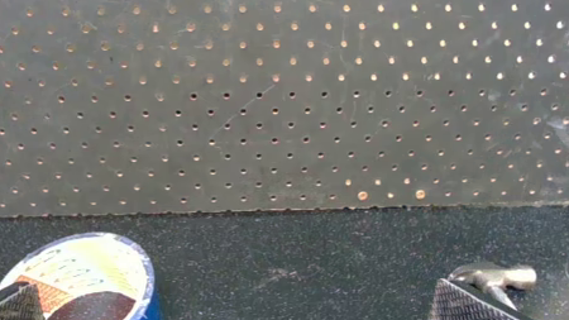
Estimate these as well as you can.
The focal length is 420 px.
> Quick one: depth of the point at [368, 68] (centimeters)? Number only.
32.9
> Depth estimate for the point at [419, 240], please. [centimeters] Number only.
34.7
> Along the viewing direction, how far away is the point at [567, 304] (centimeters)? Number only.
30.2
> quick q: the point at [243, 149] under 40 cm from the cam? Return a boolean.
true
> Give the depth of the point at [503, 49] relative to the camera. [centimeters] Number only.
34.0
